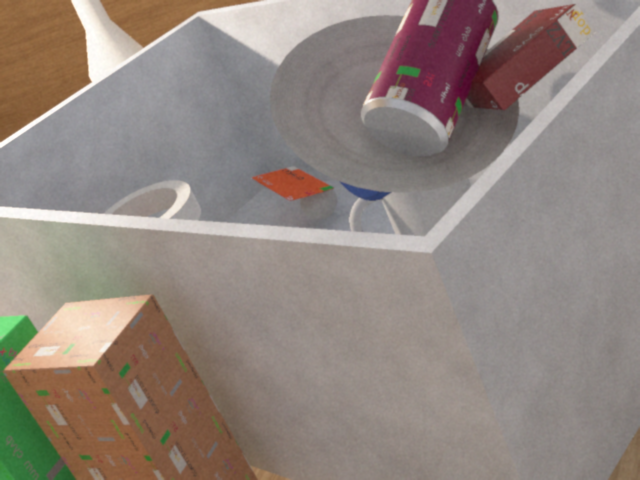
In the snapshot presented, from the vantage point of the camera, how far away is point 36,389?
0.584 meters

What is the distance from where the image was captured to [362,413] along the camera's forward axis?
574 mm

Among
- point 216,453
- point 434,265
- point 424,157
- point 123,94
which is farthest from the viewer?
point 123,94

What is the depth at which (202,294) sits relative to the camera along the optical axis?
60.9 centimetres

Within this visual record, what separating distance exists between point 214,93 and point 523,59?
19.81 inches

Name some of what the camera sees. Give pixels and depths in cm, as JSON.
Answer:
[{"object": "ball", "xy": [319, 204], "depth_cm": 100.2}, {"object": "card", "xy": [292, 183], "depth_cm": 101.5}]

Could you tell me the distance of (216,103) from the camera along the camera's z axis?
1.100 m

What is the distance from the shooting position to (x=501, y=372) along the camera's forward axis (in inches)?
19.42

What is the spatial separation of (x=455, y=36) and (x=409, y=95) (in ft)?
0.200

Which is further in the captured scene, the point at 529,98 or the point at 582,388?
the point at 529,98

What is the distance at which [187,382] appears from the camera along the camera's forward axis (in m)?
0.617

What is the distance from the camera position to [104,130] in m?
0.996

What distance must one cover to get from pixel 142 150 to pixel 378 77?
0.420m

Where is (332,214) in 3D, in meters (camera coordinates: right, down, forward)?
(0.013, -0.027, 1.027)

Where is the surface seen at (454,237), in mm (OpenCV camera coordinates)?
(64, -1, 458)

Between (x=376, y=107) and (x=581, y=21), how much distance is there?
15.7 cm

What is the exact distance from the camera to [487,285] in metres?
0.480

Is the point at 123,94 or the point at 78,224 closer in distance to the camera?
the point at 78,224
